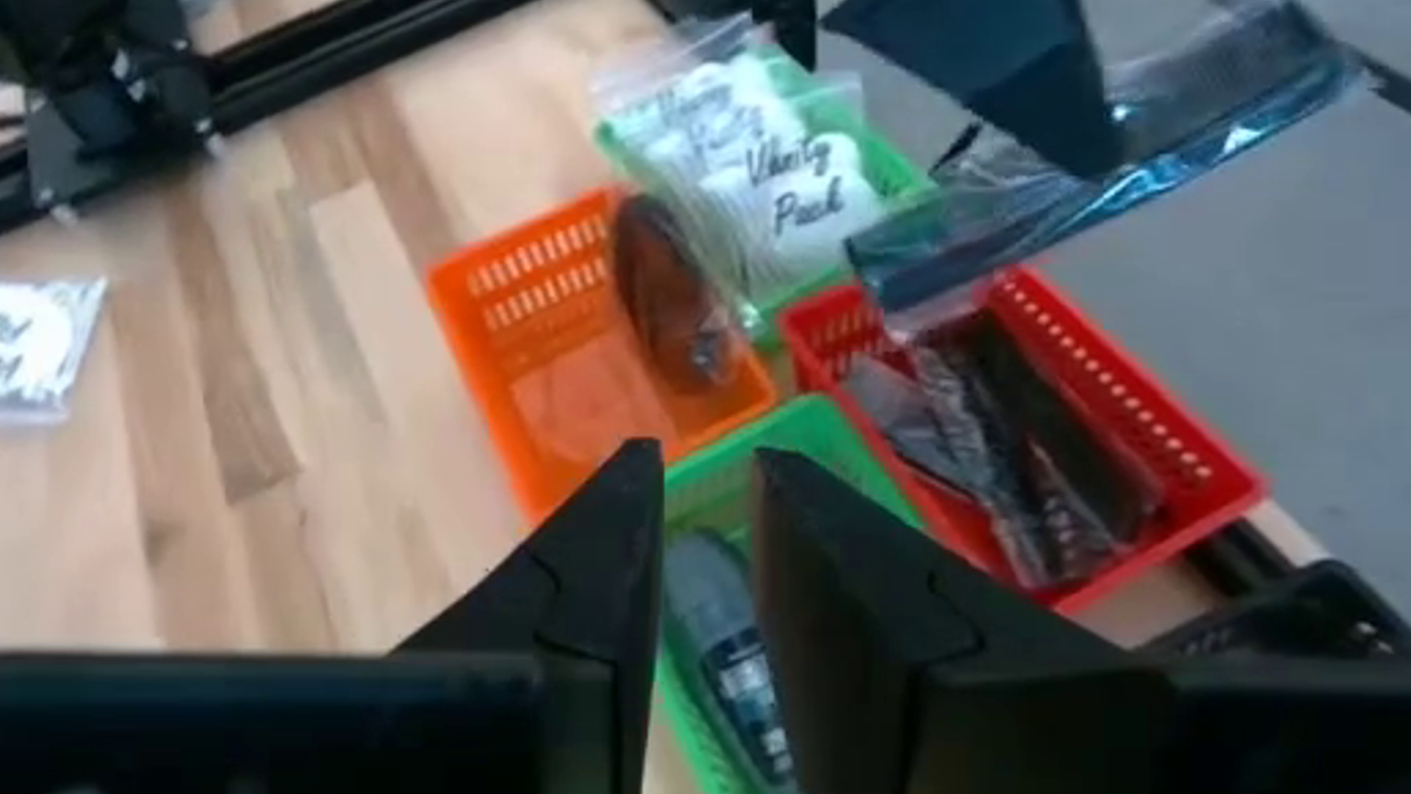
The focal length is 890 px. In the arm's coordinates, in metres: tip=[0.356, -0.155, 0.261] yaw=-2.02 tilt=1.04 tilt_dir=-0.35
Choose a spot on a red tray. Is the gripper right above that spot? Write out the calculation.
Red tray: pixel (1209, 484)
Going straight down, the gripper lands: below the image
Error right in the image ≈ 0.171 m
Error up in the image ≈ 0.103 m
Image right, in the arm's axes = (cos(yaw), sin(yaw)) = (cos(-2.02), sin(-2.02)) = (-0.434, -0.901)
Image up, in the arm's axes = (-sin(yaw), cos(yaw)) = (0.901, -0.434)
Move = error right × image right + error up × image up = 0.171 × (-0.434, -0.901) + 0.103 × (0.901, -0.434) = (0.019, -0.199) m
New position = tip + move = (0.356, -0.155) + (0.019, -0.199) = (0.375, -0.354) m
Distance to move = √(0.019² + (-0.199)²) = 0.200 m
Lined up (within 0.02 m)? 0.200 ≥ 0.02, so no
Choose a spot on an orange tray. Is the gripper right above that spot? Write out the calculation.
Orange tray: pixel (569, 388)
Going straight down, the gripper lands: below the image
Error right in the image ≈ -0.079 m
Error up in the image ≈ 0.197 m
Image right, in the arm's axes = (cos(yaw), sin(yaw)) = (cos(-2.02), sin(-2.02)) = (-0.434, -0.901)
Image up, in the arm's axes = (-sin(yaw), cos(yaw)) = (0.901, -0.434)
Move = error right × image right + error up × image up = -0.079 × (-0.434, -0.901) + 0.197 × (0.901, -0.434) = (0.212, -0.014) m
New position = tip + move = (0.356, -0.155) + (0.212, -0.014) = (0.568, -0.169) m
Distance to move = √(0.212² + (-0.014)²) = 0.212 m
Lined up (within 0.02 m)? 0.212 ≥ 0.02, so no
